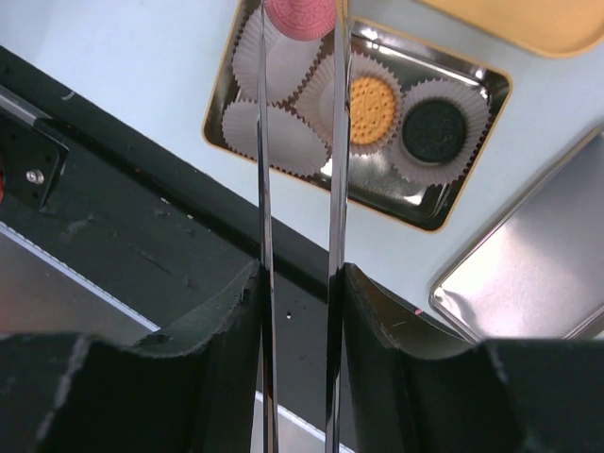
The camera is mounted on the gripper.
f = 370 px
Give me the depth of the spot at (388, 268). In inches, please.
around 13 inches
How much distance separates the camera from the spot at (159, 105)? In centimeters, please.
around 32 centimeters
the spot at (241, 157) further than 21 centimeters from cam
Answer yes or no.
yes
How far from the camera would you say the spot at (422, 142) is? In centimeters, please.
around 28 centimeters
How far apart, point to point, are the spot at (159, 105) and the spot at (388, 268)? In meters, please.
around 0.25 meters
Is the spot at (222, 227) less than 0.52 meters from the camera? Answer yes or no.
yes
